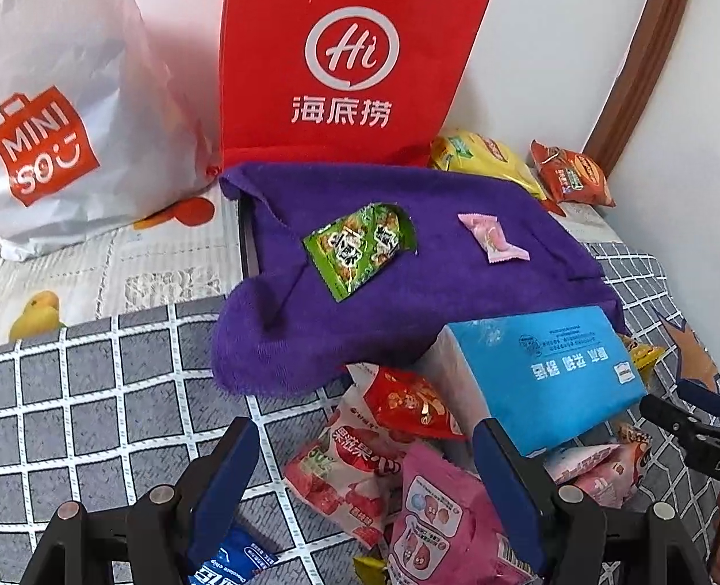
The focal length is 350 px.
Measure how far the spot at pixel (255, 64) and the spot at pixel (136, 363) are from each other. Use cm. Digits only.

25.2

is the spot at pixel (519, 509) closer than 3 centimeters to the camera
True or false?

False

how far away is the spot at pixel (255, 64) from the camera in this shot
Use cm. Digits only.

24.8

What's the z-distance of the spot at pixel (285, 300) from the camera in cm? Digits only.

24.8

Is the spot at pixel (459, 413) less than 13 centimeters from the camera? True or false?

False

Find the depth of the spot at pixel (136, 363). Use cm. Digits only.

19.1

The spot at pixel (395, 345) — depth in cm? Digits only.

20.8

Distance of the spot at pixel (540, 400) from the lens in cm? Digits only.

16.9

